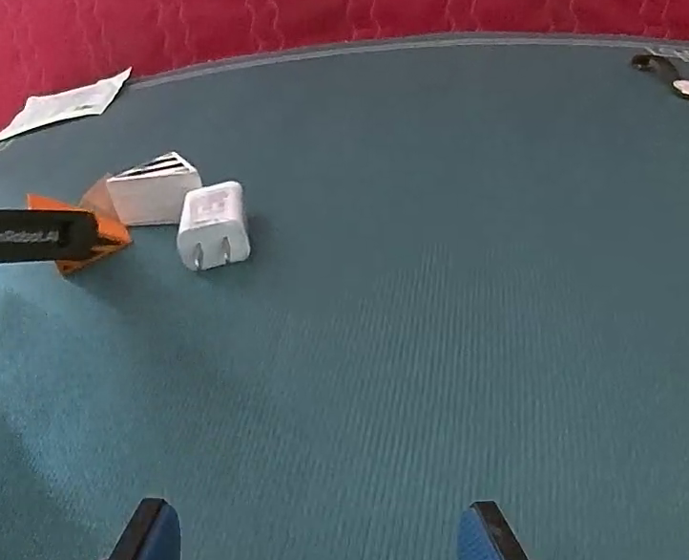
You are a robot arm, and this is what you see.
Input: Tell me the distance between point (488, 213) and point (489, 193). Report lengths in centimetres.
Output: Straight line: 2.0 cm.
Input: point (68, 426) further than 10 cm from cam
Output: yes
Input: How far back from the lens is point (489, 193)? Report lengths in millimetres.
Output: Looks like 282 mm.
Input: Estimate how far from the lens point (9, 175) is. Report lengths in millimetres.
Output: Roughly 442 mm.
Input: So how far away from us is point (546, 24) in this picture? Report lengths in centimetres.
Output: Point (546, 24) sits about 52.3 cm away.
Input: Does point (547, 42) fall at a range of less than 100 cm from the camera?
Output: yes
